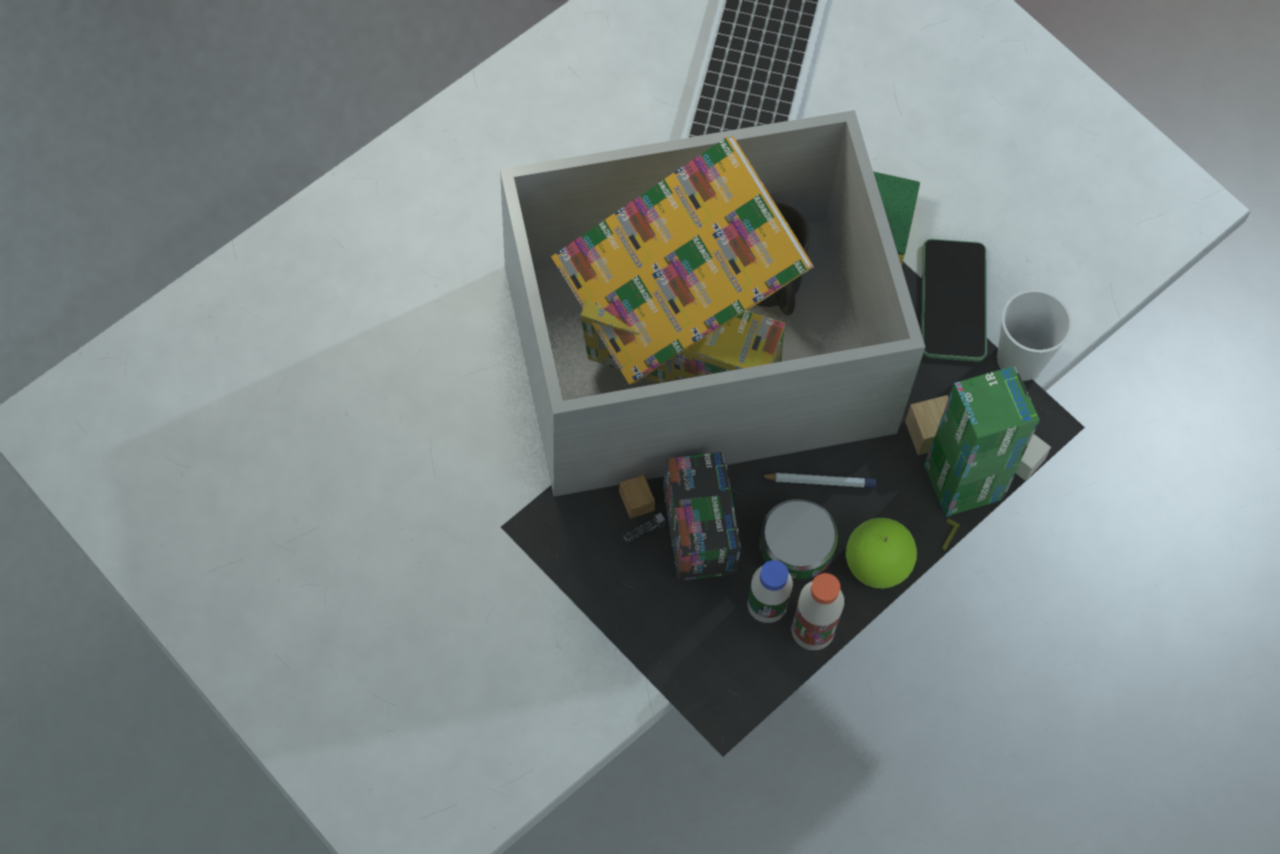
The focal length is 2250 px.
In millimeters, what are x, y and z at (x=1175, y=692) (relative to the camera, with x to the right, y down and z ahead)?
(760, 377, 3196)

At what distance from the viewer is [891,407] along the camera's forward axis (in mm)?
2505

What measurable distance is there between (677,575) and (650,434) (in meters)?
0.17

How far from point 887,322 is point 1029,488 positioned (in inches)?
36.43

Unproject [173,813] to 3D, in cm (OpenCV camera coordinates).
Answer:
(-63.8, 52.8, 307.7)

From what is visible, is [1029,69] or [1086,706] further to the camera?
[1086,706]

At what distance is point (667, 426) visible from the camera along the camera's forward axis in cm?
242.2

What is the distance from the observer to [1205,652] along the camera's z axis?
10.571ft

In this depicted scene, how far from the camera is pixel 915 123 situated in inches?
108.37

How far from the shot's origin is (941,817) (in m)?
3.11

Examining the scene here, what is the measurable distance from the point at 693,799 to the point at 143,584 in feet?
3.12

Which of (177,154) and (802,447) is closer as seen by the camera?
(802,447)

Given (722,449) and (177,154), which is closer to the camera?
(722,449)

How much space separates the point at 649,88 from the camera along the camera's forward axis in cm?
276.2

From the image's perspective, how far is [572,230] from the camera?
258.2 cm

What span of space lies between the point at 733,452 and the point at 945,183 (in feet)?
1.51

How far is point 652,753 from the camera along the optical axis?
10.282ft

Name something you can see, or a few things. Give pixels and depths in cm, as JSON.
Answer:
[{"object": "bottle", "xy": [818, 612], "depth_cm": 237.2}]
